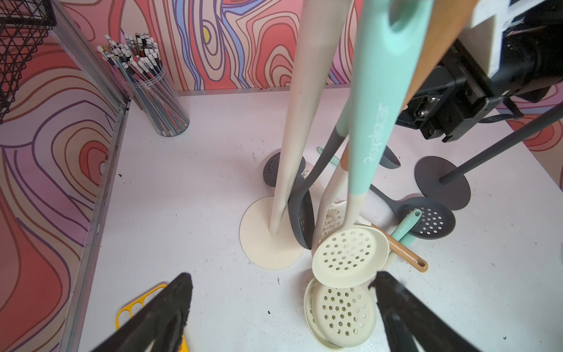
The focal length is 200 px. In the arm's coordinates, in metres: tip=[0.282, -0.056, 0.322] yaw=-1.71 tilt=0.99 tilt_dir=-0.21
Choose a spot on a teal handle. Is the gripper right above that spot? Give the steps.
Teal handle: at (374, 115)
Where the gripper would land: (264, 290)
Offset right in the image: about 0.028 m
Offset up in the image: about 0.050 m
Image right, in the arm's axes = (cos(yaw), sin(yaw)) = (cos(-1.71), sin(-1.71)) = (-0.139, -0.990)
Image up, in the arm's axes = (-sin(yaw), cos(yaw)) = (0.990, -0.139)
Move = offset right * image right + offset up * image up = 0.028 * (-0.139, -0.990) + 0.050 * (0.990, -0.139) = (0.046, -0.035) m
Target = tip + move = (0.282, -0.056) + (0.046, -0.035) = (0.328, -0.091) m
Distance to move = sqrt(0.046^2 + (-0.035)^2) = 0.058 m
Lined up (within 0.02 m)? 0.058 >= 0.02, so no
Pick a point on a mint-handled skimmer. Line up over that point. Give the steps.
Mint-handled skimmer: at (352, 252)
Where the gripper would land: (264, 290)
Offset right in the image: about 0.108 m
Offset up in the image: about 0.038 m
Image right, in the arm's axes = (cos(yaw), sin(yaw)) = (cos(-1.71), sin(-1.71)) = (-0.139, -0.990)
Image up, in the arm's axes = (-sin(yaw), cos(yaw)) = (0.990, -0.139)
Move = offset right * image right + offset up * image up = 0.108 * (-0.139, -0.990) + 0.038 * (0.990, -0.139) = (0.023, -0.112) m
Target = tip + move = (0.282, -0.056) + (0.023, -0.112) = (0.305, -0.168) m
Distance to move = sqrt(0.023^2 + (-0.112)^2) = 0.114 m
Lined up to begin with (within 0.02 m)? 0.114 >= 0.02, so no
